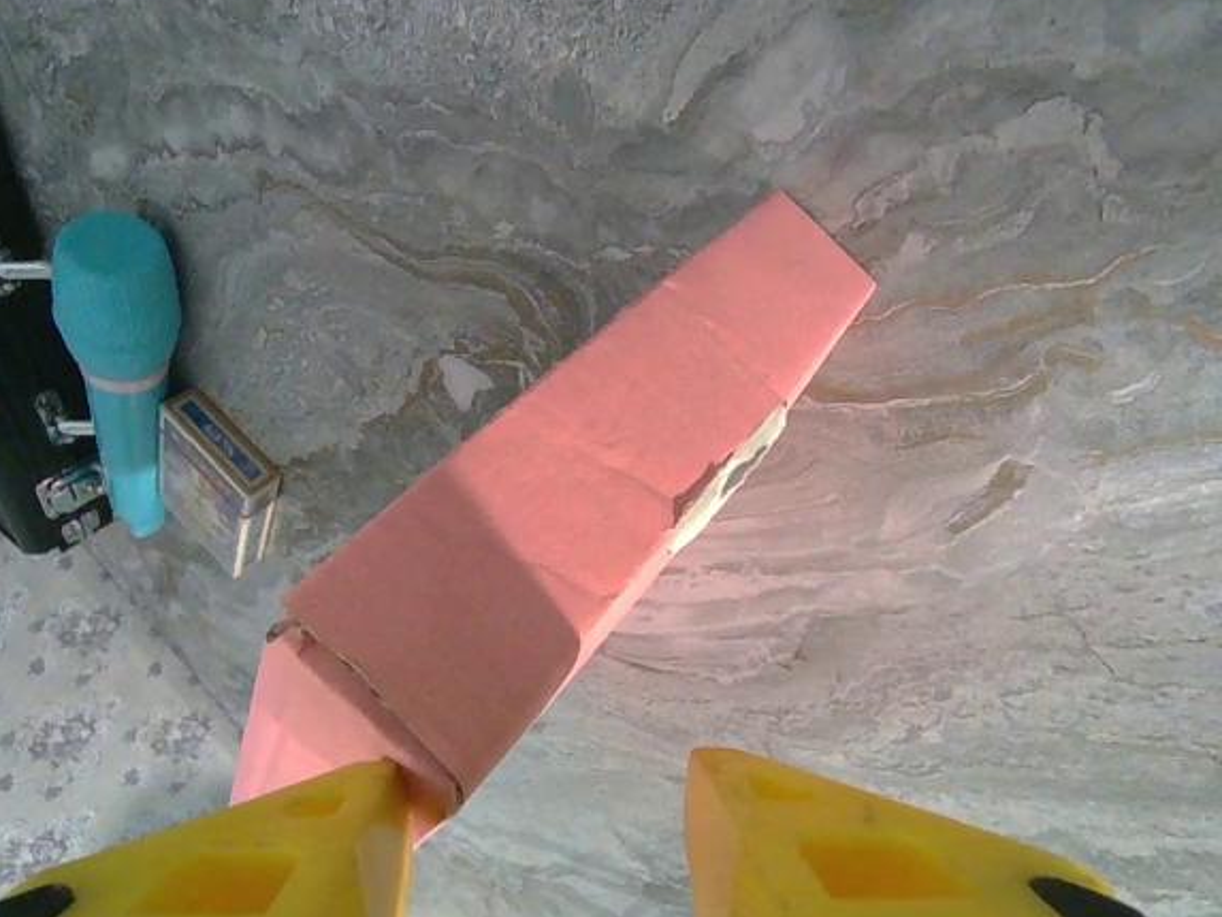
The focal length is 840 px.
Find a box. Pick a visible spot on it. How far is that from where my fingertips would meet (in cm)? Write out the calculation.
Where the fingertips would meet: at (551, 794), depth ≈ 9.3 cm
Box: at (427, 642), depth ≈ 9.2 cm
Forward = object depth − fingertip depth = 9.2 − 9.3 = -0.1 cm
Right of the fingertips ≈ -1.4 cm
Down from the fingertips ≈ -1.7 cm
Total distance = √(forward² + right² + down²) = √((-0.1)² + (-1.4)² + (-1.7)²) = 2.2 cm
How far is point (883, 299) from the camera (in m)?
0.164
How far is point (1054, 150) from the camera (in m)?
0.133
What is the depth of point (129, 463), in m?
0.402
